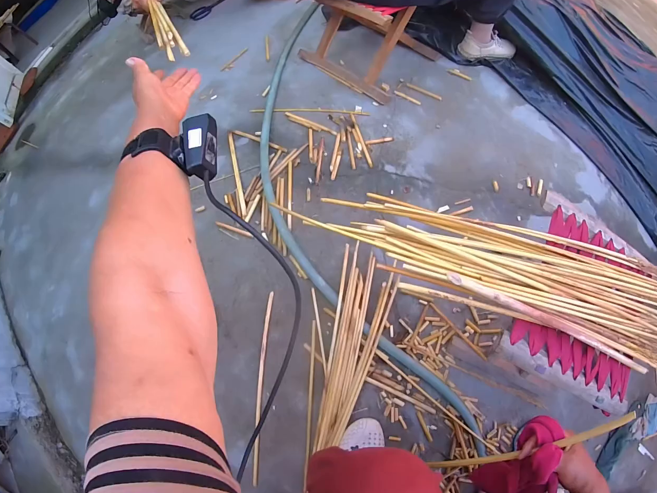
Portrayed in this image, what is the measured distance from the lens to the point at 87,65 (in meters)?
1.210

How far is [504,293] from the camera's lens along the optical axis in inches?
14.14

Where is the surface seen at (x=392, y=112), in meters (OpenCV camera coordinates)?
(0.175, -0.360, 0.804)

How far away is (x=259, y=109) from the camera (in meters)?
0.841

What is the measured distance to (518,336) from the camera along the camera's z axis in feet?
1.191

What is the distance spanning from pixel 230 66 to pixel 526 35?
0.977m

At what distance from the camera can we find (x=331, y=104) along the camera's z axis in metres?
0.833

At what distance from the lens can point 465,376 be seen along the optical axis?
1.998 ft

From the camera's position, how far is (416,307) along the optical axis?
0.660 metres

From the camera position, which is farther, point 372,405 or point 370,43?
point 370,43

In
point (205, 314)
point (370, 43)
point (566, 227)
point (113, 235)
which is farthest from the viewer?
point (370, 43)

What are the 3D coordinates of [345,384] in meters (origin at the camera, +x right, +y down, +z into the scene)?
(0.038, 0.281, 0.622)

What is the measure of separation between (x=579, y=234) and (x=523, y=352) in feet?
0.669

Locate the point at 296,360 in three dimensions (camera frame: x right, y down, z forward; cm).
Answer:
(-6.6, 24.4, 66.0)

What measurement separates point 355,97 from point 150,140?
26.85 inches

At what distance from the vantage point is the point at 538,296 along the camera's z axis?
361 millimetres

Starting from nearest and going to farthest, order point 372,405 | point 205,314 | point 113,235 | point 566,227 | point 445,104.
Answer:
point 113,235
point 205,314
point 566,227
point 372,405
point 445,104

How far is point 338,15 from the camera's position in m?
0.773

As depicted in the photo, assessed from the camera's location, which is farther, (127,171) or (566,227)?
(566,227)

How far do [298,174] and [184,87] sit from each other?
1.329ft

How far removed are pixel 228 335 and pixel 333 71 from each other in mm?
781

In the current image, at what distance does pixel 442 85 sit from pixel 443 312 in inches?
24.86

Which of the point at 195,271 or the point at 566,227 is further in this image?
the point at 566,227
